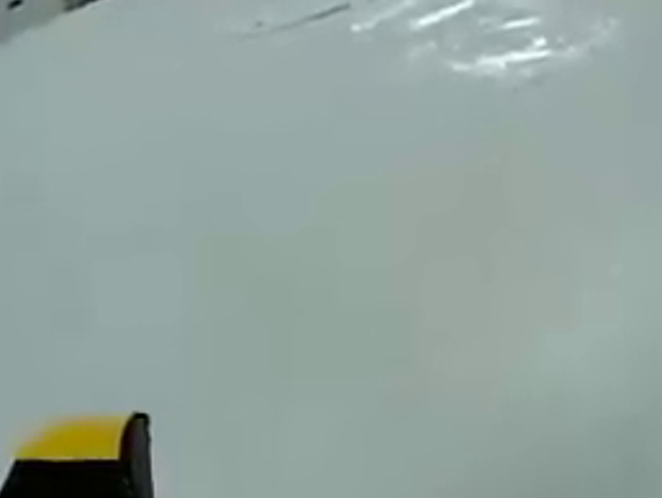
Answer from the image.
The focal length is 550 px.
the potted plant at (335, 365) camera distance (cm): not found
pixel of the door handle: no door handle in view
broad white table position in the image: (363, 191)
